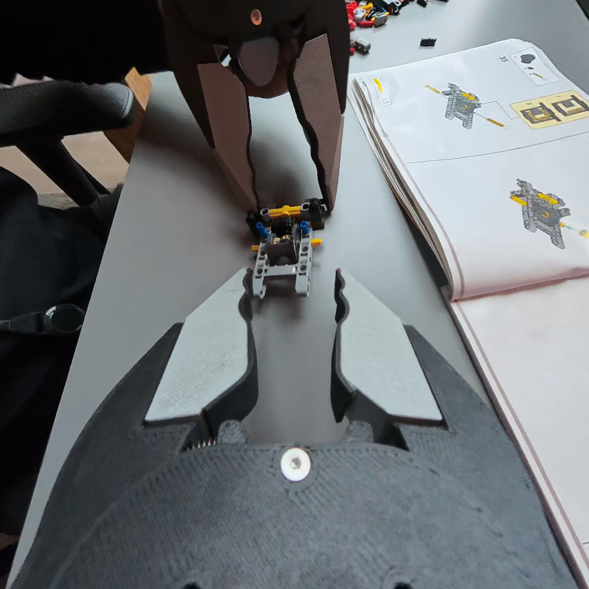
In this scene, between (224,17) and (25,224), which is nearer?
(224,17)

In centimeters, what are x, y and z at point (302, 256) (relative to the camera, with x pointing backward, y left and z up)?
(-17.5, -0.5, 2.7)

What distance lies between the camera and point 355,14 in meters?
0.301

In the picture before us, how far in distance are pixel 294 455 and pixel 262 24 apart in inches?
7.77

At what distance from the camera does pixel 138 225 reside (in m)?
0.221

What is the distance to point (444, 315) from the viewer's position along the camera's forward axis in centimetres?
16.8

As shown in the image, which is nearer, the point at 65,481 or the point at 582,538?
the point at 65,481

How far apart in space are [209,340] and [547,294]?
212 mm

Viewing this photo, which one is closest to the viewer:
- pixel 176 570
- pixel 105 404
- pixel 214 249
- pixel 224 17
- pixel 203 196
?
pixel 176 570

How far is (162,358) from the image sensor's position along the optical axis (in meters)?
0.078

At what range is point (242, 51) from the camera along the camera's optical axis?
0.155 m

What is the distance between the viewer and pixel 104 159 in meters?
1.275

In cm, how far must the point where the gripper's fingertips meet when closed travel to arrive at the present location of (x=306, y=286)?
1.5

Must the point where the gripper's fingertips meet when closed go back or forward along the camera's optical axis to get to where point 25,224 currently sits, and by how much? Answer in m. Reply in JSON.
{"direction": "forward", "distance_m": 0.076}

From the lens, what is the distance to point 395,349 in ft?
0.270

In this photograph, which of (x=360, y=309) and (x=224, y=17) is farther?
(x=224, y=17)

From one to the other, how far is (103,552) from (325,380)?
0.131m

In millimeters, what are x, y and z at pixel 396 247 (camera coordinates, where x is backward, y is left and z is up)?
(-190, -78, 36)

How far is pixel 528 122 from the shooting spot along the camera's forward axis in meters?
0.219

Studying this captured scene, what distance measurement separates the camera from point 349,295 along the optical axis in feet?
0.357

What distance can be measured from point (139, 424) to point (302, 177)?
21.9 cm

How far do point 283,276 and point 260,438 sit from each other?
103 mm

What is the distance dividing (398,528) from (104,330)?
0.712ft

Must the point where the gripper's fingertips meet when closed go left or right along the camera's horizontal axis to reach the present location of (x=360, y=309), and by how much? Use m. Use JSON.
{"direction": "right", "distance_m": 0.027}

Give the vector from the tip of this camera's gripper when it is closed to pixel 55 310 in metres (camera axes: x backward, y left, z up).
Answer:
(-0.064, 0.209, -0.028)

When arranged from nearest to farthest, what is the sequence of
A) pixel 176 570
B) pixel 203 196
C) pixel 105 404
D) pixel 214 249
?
pixel 176 570, pixel 105 404, pixel 214 249, pixel 203 196

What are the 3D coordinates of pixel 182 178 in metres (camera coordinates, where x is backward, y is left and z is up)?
(-0.237, 0.107, 0.111)
